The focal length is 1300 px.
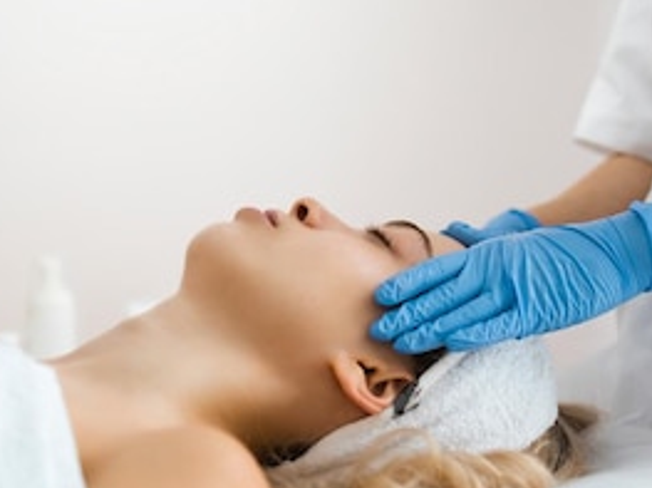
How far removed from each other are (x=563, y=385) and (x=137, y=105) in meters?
1.08

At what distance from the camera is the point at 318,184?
254 centimetres

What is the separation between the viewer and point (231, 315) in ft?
4.04

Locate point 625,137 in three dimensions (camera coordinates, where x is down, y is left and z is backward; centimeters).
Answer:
(-14, -39, -169)

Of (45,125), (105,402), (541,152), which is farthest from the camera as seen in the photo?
(541,152)

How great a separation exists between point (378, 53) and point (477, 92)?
25cm

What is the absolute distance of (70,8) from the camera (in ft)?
7.51

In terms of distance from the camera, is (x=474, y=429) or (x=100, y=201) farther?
(x=100, y=201)

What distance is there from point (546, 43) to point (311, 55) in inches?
22.3

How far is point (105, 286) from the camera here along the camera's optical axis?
91.8 inches

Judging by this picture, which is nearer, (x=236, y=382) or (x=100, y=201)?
(x=236, y=382)

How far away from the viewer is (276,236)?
1260 mm

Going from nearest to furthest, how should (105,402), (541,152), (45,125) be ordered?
(105,402) < (45,125) < (541,152)

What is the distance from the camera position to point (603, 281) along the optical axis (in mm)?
1178

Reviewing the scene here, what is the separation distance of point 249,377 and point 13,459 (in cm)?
43

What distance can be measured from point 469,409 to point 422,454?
0.30 ft

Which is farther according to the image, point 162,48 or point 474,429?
point 162,48

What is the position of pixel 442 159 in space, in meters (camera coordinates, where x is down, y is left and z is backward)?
(-0.17, -0.24, -2.69)

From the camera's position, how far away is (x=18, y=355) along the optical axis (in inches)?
36.3

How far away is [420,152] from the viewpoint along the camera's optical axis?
2667mm

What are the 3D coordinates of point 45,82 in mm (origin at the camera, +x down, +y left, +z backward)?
(-279, 486, -2271)

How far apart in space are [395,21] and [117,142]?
0.64 metres

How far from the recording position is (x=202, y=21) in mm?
2412
